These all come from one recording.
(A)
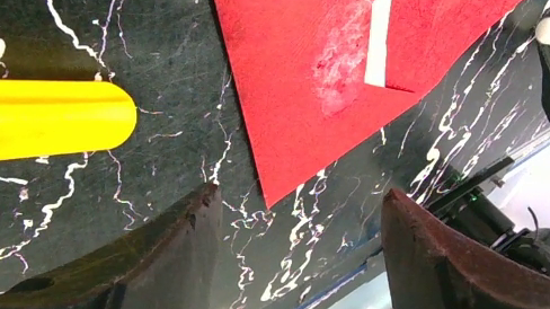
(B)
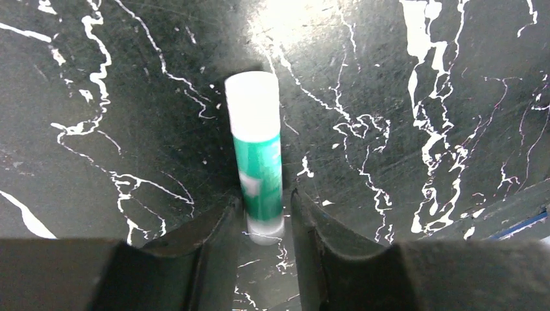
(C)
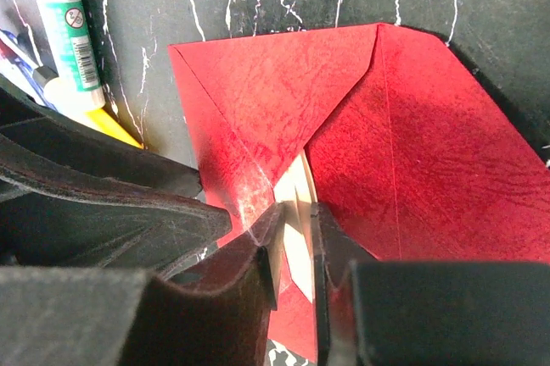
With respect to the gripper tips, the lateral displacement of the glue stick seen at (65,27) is 120 mm left.
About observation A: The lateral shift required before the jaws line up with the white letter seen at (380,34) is 34 mm right.
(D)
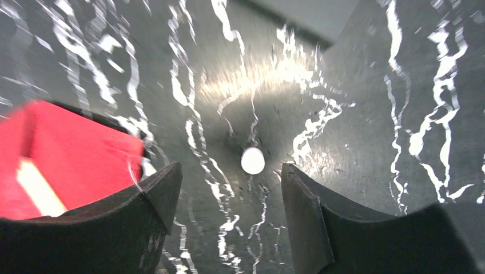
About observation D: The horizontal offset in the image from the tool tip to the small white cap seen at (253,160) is 17 mm right.
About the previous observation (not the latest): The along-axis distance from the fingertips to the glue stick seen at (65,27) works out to 95 mm.
